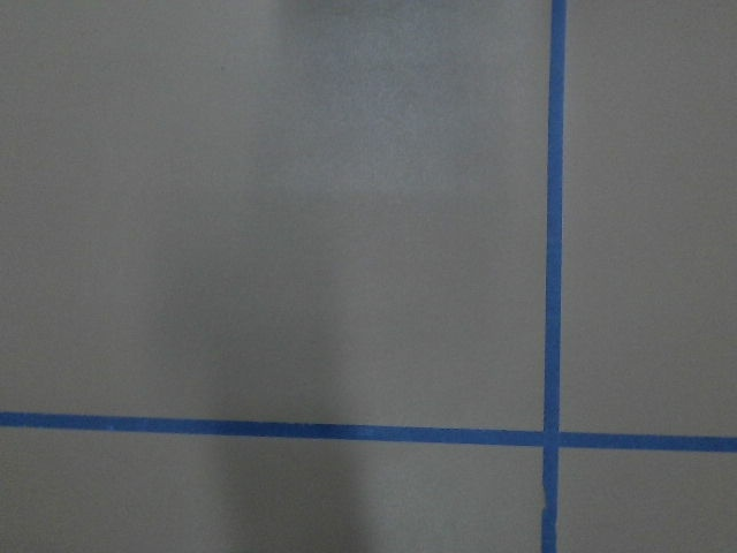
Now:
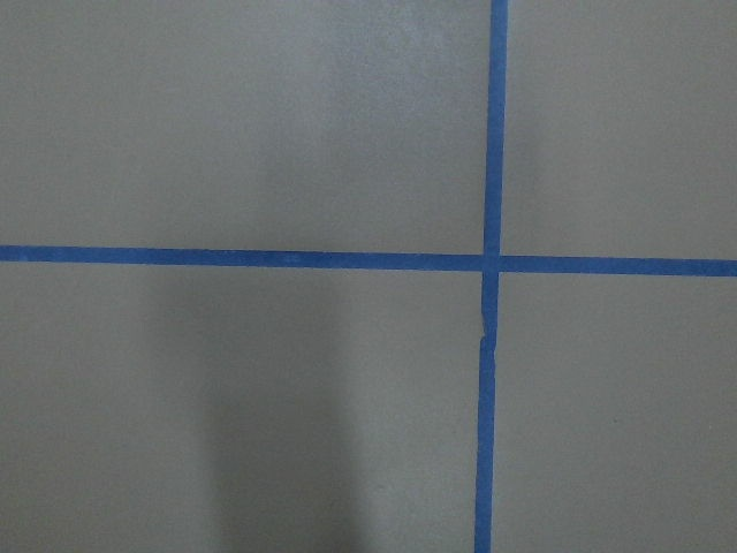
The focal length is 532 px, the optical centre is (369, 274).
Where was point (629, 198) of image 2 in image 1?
[674, 379]
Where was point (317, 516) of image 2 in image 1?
out of view
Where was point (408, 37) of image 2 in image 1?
[472, 230]
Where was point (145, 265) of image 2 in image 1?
[225, 435]
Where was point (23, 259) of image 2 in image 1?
[109, 428]
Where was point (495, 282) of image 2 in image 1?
[553, 456]
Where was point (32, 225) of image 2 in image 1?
[119, 395]
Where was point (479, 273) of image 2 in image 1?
[538, 447]
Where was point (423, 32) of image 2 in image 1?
[485, 226]
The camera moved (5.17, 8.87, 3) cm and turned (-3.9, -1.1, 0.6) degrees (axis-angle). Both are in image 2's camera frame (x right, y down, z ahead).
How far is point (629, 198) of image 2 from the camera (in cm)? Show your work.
In image 1: (674, 379)
Lens distortion: small
Corrected for the turn = (674, 379) rotated by (3.9, 1.1, -0.6) degrees = (685, 340)
Parallax in y = 340 - 198 = 142 px
Pixels from centre = 340 - 274 = 66 px
Depth = (focal length * move down - pixels from centre * move ahead) / parallax = (532 * 8.87 - 66 * 3) / 142 = (4718.84 - 198) / 142 = 4520.84 / 142 = 31.8 cm
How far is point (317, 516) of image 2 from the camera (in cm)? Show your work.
In image 1: out of view, so can't triangulate
Depth ≈ 33.2 cm
